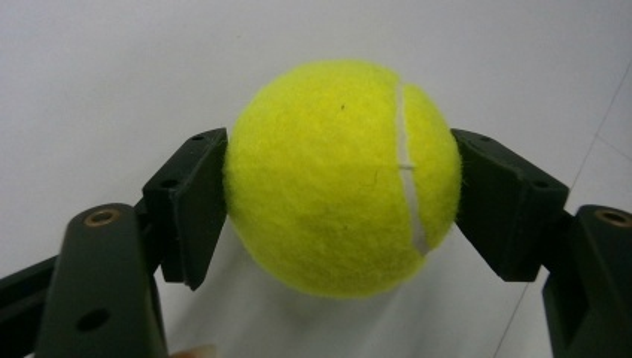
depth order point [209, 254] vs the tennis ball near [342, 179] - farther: Point [209, 254].
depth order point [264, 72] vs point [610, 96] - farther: Point [610, 96].
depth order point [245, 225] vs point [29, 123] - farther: Point [29, 123].
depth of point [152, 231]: 2.9 inches.
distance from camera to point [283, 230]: 2.6 inches.
